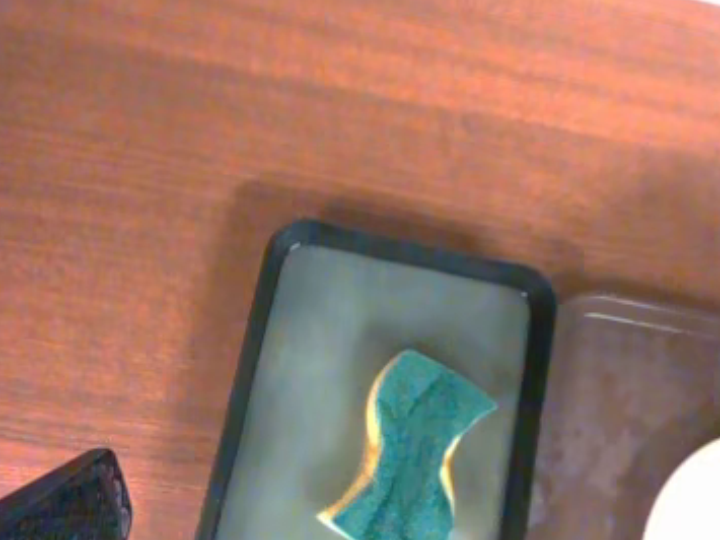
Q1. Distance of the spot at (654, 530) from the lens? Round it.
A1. 0.42 m

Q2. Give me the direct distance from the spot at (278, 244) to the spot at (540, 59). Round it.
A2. 0.25 m

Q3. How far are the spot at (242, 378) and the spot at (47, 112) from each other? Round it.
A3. 0.22 m

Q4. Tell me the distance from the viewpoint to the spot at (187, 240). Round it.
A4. 0.45 m

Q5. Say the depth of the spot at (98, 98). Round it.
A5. 0.47 m

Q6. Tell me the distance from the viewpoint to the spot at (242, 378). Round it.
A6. 0.42 m

